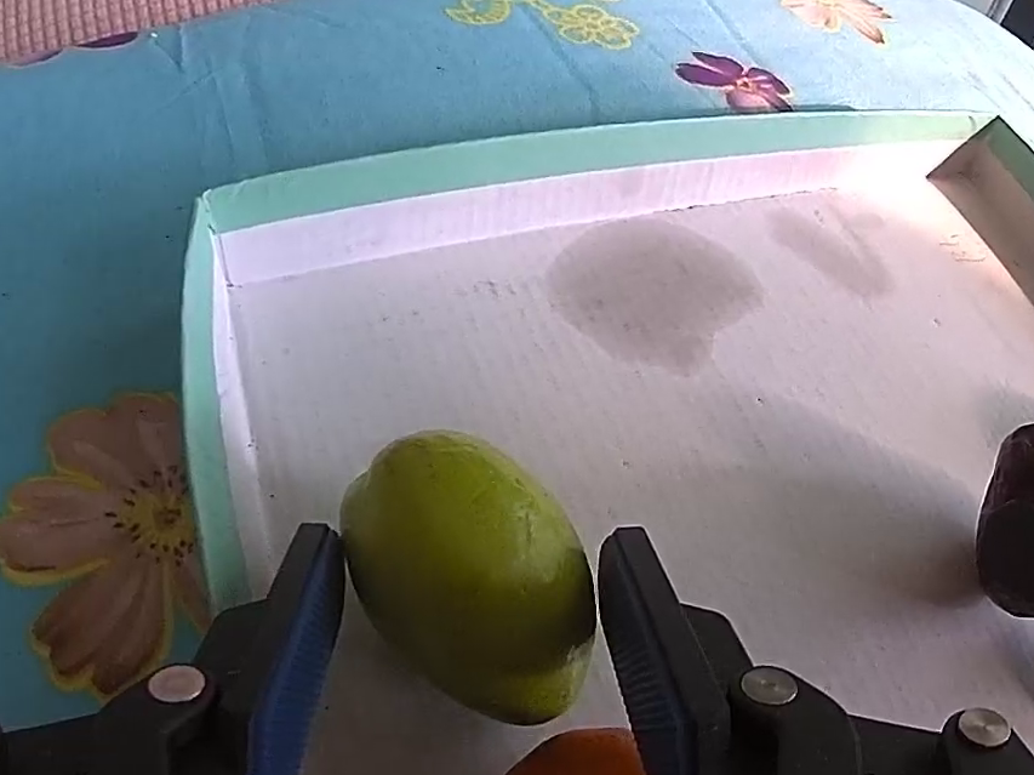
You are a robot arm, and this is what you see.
The width of the green fruit @ [467, 563] is 0.034 m.
